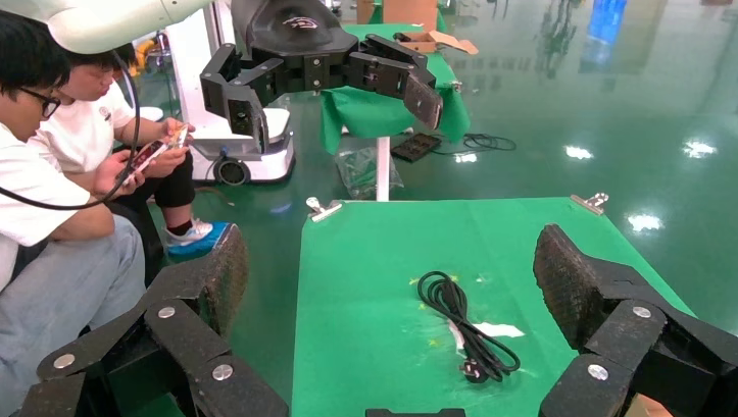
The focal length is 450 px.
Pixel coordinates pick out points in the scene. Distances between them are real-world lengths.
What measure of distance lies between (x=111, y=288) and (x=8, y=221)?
0.20 meters

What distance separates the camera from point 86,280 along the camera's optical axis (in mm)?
670

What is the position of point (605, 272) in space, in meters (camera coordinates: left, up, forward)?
(-0.061, -0.017, 0.116)

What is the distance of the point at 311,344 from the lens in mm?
620

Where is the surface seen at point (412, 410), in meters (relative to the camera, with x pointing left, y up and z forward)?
(-0.053, -0.244, 0.535)

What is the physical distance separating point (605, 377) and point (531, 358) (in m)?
0.58

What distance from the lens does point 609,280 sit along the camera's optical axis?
11.2cm

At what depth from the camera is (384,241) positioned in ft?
2.67

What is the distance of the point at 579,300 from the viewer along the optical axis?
11.8 cm

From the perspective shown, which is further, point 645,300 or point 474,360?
point 474,360

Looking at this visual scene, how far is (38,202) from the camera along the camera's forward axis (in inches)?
22.47

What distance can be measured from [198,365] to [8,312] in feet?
2.34

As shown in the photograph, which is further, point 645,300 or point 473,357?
point 473,357

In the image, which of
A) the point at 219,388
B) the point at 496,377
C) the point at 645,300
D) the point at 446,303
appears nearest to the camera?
the point at 219,388

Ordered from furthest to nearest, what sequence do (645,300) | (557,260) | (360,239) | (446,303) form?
(360,239) > (446,303) > (557,260) > (645,300)

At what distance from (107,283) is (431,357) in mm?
522

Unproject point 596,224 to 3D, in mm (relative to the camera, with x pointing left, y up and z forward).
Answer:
(-438, -32, 862)

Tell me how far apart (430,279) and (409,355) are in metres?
0.15

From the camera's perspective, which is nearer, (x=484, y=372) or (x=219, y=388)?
(x=219, y=388)

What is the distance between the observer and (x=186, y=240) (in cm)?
106.0

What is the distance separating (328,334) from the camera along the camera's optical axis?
63.3 cm

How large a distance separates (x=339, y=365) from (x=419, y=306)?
15.7cm

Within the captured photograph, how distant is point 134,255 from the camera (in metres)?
0.75
